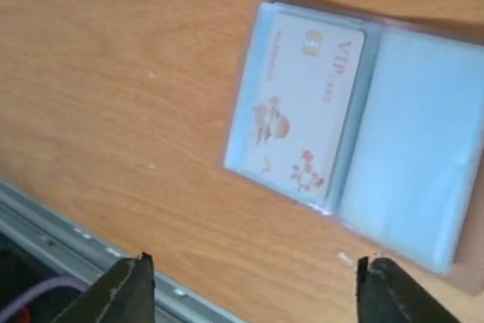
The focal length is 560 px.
the pale credit card actual length ... 9 centimeters.
